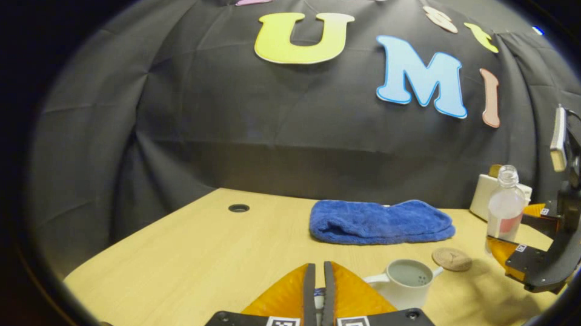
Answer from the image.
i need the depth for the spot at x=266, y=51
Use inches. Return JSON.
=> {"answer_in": 21.7}
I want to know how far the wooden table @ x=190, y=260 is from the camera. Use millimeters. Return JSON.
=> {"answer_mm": 256}
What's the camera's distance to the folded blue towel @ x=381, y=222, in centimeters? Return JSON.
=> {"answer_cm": 38.3}
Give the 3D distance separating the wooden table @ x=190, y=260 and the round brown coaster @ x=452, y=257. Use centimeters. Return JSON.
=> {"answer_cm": 49.8}
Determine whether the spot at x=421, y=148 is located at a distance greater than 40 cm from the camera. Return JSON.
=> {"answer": true}
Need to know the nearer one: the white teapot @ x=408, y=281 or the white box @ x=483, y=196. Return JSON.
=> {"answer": "white teapot"}
